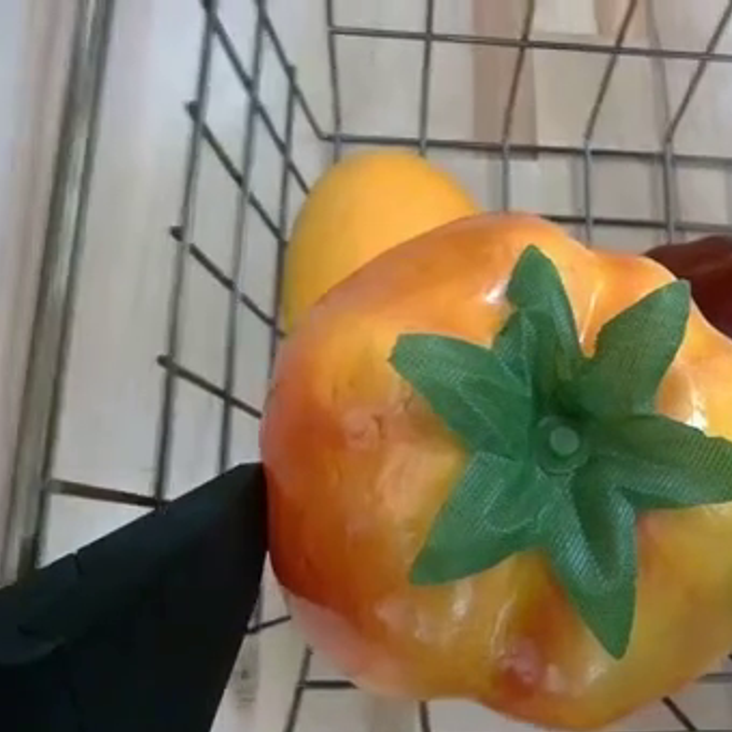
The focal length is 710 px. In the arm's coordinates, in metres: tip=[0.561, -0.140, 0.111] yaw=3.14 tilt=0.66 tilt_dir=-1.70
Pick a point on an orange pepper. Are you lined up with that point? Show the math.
Orange pepper: at (519, 461)
Spot straight below the gripper: (531, 503)
Offset right in the picture ≈ -0.006 m
Offset up in the picture ≈ 0.002 m
Picture right, in the arm's axes = (cos(yaw), sin(yaw)) = (cos(3.14), sin(3.14)) = (-1.000, 0.002)
Picture up, in the arm's axes = (-sin(yaw), cos(yaw)) = (-0.002, -1.000)
Move = offset right × picture right + offset up × picture up = -0.006 × (-1.000, 0.002) + 0.002 × (-0.002, -1.000) = (0.006, -0.002) m
New position = tip + move = (0.561, -0.140) + (0.006, -0.002) = (0.567, -0.142) m
Distance to move = √(0.006² + (-0.002)²) = 0.006 m
Lined up (within 0.02 m)? 0.006 < 0.02, so yes
